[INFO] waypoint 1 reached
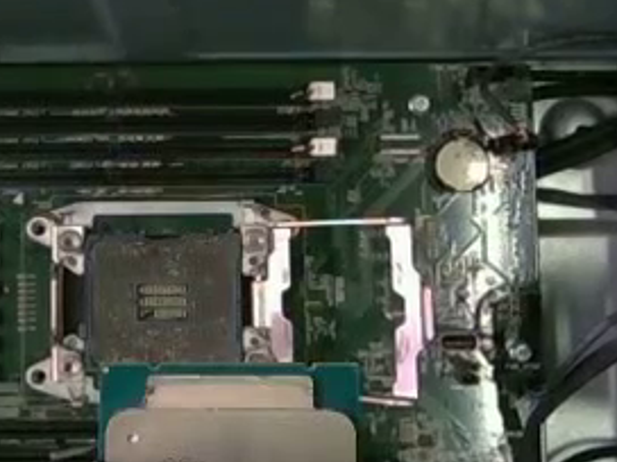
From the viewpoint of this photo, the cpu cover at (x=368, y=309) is 35.2 cm away.
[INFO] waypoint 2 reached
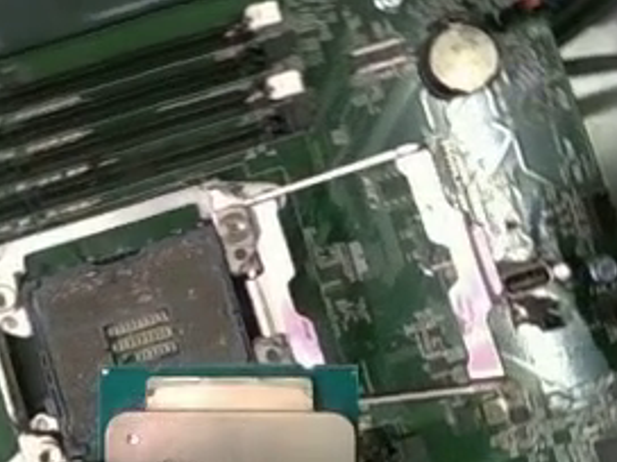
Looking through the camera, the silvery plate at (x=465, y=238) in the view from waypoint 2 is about 27.4 cm away.
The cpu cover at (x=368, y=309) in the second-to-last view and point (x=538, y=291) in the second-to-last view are 6.5 cm apart.
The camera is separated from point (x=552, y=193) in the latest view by 27.8 cm.
